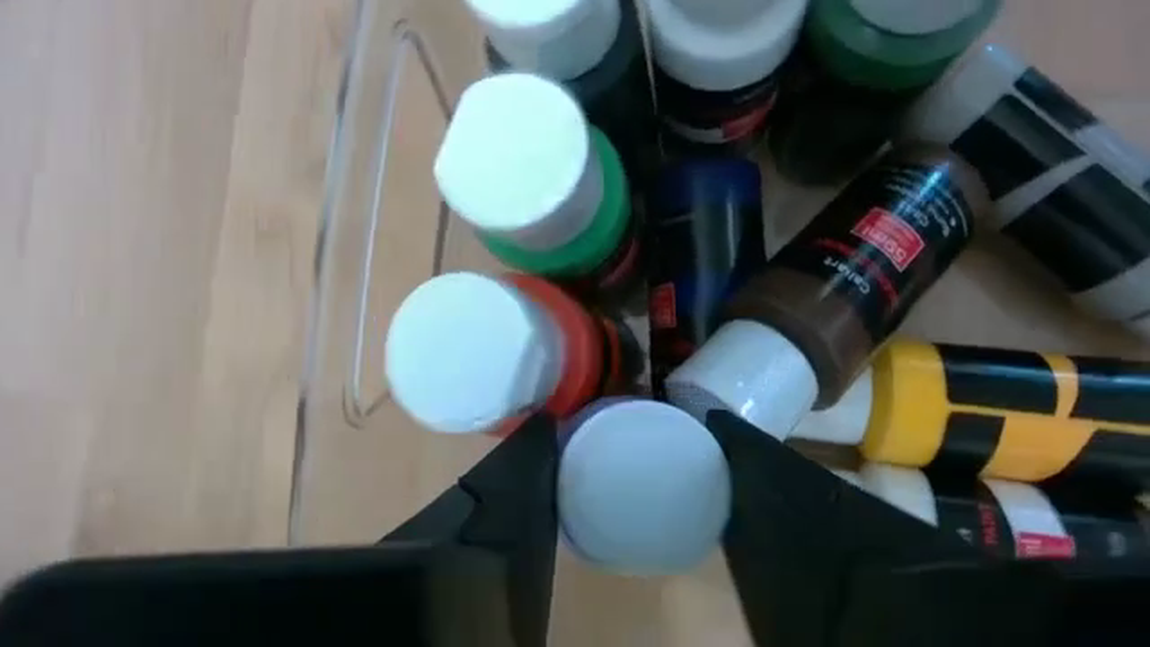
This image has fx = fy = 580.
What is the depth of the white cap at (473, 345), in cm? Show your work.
True size ~ 2.3 cm
Endpoints: (473, 274), (473, 430)
Size in the image = 430 - 274 = 156 px
Depth = focal length * true size / size in the image = 580 * 2.3 / 156 = 8.6 cm
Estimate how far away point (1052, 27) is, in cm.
16.7
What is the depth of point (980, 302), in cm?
16.8
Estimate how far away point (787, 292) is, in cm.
12.3
